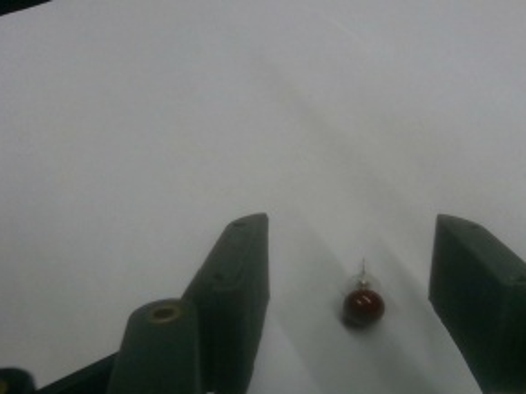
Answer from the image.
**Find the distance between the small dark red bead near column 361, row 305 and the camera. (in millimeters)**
Approx. 111 mm.

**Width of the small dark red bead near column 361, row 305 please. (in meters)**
Approx. 0.011 m.

